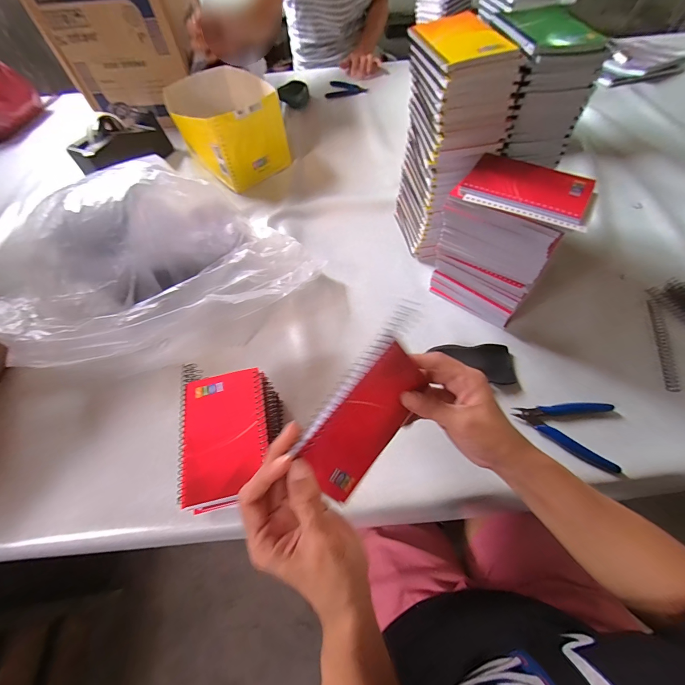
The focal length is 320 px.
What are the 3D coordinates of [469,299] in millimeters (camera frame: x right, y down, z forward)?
(194, -66, 490)

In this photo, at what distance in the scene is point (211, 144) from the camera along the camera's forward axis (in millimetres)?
627

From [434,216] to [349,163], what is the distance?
0.38m

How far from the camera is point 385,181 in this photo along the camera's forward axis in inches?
27.71

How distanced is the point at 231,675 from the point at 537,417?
1.12m

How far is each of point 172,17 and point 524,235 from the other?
86.7cm

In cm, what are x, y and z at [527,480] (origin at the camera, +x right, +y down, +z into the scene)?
(16.3, 12.1, 28.2)

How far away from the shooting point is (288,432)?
0.24 metres

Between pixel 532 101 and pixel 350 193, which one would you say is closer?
pixel 532 101

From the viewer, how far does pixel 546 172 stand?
1.221 ft

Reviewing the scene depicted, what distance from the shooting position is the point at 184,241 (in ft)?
1.61

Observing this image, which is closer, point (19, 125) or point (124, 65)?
point (124, 65)

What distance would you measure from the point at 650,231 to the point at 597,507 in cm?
59.5

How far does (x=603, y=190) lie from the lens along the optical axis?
64.7cm

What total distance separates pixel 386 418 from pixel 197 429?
8.06 inches

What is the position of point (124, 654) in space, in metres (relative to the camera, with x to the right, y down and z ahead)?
(-0.615, 0.879, 0.905)

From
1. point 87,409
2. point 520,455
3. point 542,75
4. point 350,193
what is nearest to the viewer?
point 520,455

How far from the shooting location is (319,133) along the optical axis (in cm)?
82.6

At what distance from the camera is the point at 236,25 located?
28.40 inches

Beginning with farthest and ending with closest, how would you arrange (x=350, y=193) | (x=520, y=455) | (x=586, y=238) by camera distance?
(x=350, y=193) > (x=586, y=238) > (x=520, y=455)

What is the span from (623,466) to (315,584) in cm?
37.9

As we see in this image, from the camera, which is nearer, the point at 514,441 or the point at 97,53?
the point at 514,441

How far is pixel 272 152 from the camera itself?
2.265 feet
